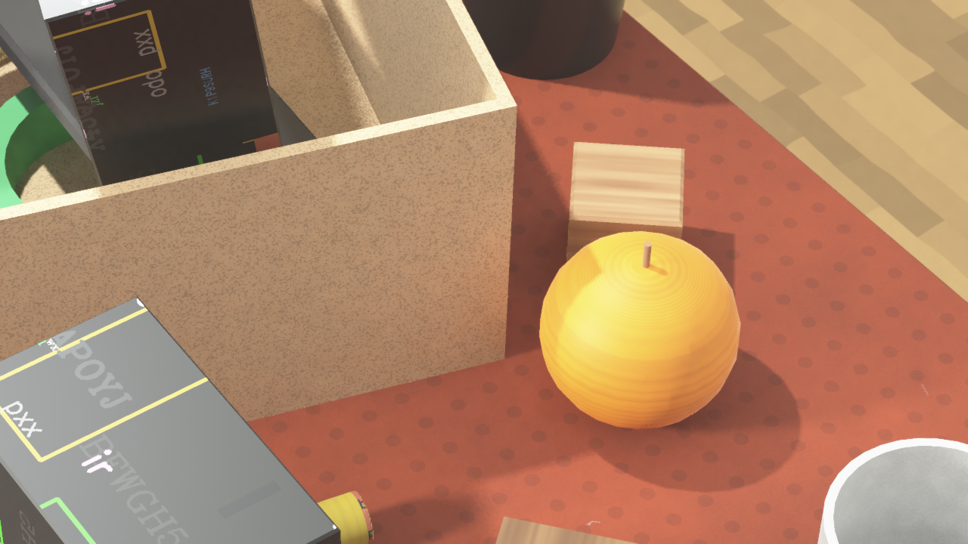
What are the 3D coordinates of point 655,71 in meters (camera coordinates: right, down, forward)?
(0.065, -0.077, 1.170)

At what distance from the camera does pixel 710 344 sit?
1.008 m

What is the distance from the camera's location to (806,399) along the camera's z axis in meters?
1.055

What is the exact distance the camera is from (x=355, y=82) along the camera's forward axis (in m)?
1.157

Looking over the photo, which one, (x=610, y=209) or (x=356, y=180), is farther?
(x=610, y=209)

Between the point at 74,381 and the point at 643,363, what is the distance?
0.793 ft

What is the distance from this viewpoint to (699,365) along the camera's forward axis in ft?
3.306

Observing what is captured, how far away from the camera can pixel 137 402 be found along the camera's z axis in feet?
2.682

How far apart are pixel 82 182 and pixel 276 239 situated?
15.5 centimetres

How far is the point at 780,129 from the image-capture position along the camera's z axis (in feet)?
7.498

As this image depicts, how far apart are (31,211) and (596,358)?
0.635 feet

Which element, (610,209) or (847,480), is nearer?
(847,480)

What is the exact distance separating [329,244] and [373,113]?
16.0 cm

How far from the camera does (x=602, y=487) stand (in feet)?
3.363

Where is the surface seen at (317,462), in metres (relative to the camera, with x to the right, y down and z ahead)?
(-0.056, 0.064, 1.029)

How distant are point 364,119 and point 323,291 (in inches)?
5.86

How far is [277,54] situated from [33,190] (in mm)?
114

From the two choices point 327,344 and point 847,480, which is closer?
point 847,480

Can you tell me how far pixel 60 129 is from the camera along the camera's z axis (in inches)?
44.24

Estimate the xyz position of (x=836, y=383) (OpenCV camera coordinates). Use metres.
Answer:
(0.122, 0.039, 1.061)

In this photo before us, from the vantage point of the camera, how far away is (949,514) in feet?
3.118
